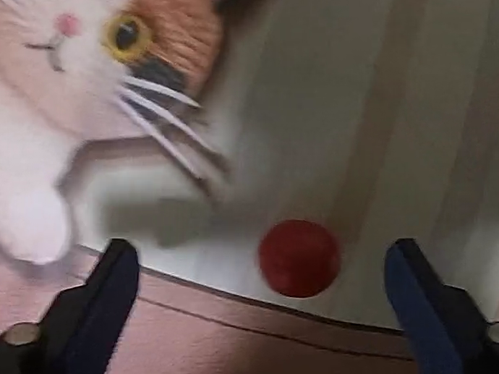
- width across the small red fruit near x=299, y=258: 2.6 centimeters
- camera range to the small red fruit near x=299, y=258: 12.9 centimeters
